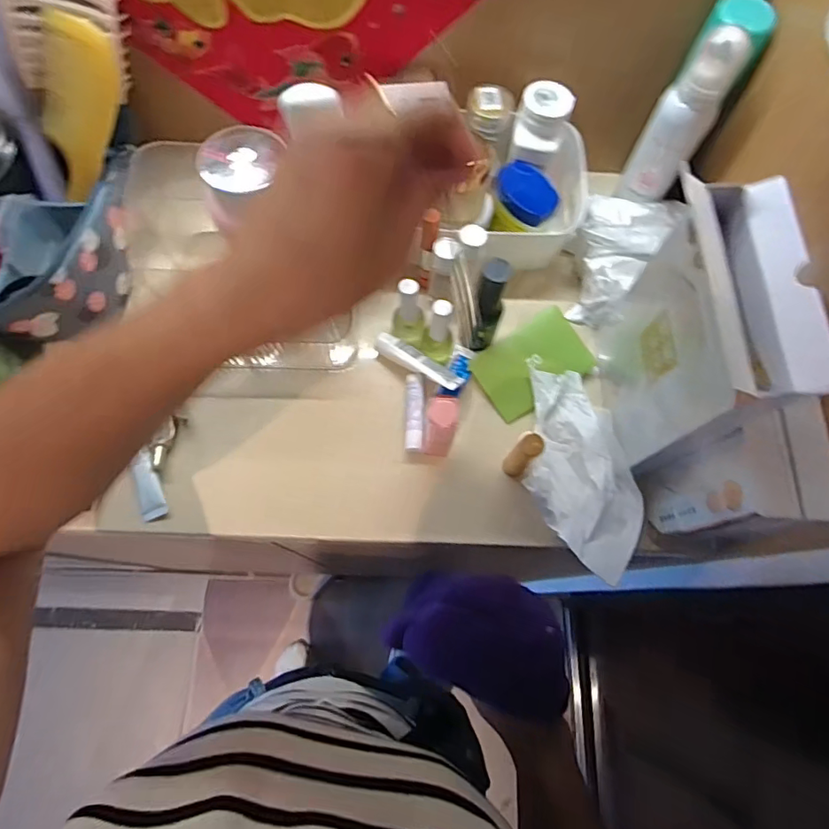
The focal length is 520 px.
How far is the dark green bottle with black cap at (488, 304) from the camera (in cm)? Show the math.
Edge pixels: (499, 258), (477, 351)
Physical size ≈ 8.1 cm
Apparent size = √((499 − 477)² + (351 − 258)²) = 96 px
Depth = focal length × physical size ÷ apparent size = 520 × 8.1 ÷ 96 = 43.9 cm
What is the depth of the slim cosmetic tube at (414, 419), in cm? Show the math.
Edge pixels: (414, 374), (414, 453)
Physical size ≈ 7.0 cm
Apparent size = 453 − 374 = 79 px
Depth = focal length × physical size ÷ apparent size = 520 × 7.0 ÷ 79 = 46.1 cm
